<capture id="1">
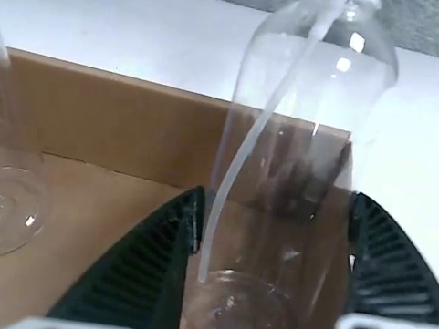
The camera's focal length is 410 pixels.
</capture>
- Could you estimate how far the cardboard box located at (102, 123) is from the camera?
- Approx. 18.3 centimeters.
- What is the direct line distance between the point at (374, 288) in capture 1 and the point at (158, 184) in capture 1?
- Approx. 13.3 centimeters.
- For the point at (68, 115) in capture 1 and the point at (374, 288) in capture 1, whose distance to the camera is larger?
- The point at (68, 115) in capture 1.
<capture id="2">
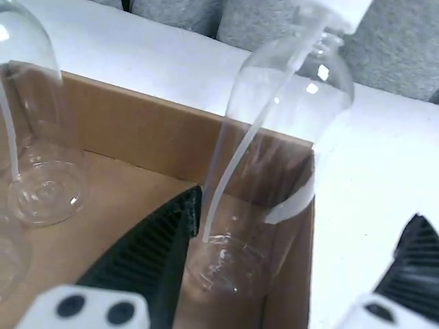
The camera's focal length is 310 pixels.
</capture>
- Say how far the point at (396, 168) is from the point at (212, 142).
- Approx. 14.4 centimeters.
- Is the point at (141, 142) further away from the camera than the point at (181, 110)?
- Yes.
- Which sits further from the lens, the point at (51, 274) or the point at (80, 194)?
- The point at (80, 194).
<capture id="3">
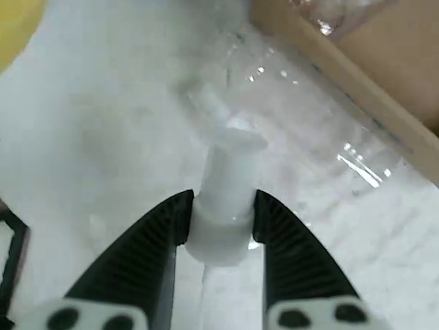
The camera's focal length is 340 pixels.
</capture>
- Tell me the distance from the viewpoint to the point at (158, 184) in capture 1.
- Approx. 20.5 centimeters.
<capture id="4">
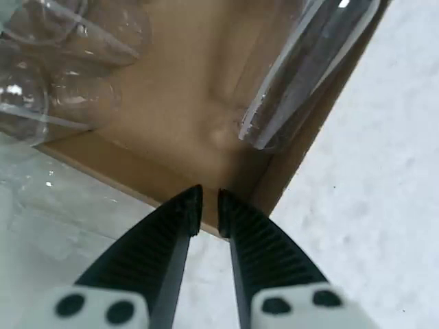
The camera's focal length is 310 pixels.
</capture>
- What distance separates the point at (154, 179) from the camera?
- Approx. 18.9 centimeters.
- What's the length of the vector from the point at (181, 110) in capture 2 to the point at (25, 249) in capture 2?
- Approx. 10.7 centimeters.
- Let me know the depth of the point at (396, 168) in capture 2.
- Approx. 22.7 centimeters.
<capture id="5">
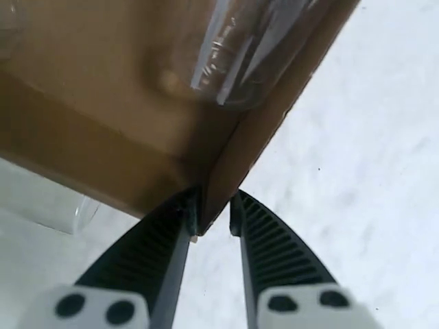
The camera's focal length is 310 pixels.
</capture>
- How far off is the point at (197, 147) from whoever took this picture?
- Approx. 16.5 centimeters.
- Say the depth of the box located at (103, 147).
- Approx. 15.5 centimeters.
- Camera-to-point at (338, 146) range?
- Approx. 16.3 centimeters.
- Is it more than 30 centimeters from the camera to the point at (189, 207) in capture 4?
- No.
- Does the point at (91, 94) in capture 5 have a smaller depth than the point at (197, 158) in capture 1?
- Yes.
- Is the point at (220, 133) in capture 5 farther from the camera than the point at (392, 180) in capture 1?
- No.
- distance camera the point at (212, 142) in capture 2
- Approx. 17.0 centimeters.
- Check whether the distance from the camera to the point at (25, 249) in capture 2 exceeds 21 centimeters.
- No.
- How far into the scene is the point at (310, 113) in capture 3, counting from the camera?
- Approx. 21.0 centimeters.
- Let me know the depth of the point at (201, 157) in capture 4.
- Approx. 21.4 centimeters.
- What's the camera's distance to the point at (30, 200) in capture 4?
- Approx. 21.9 centimeters.
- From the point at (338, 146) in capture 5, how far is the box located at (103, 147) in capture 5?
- Approx. 12.1 centimeters.
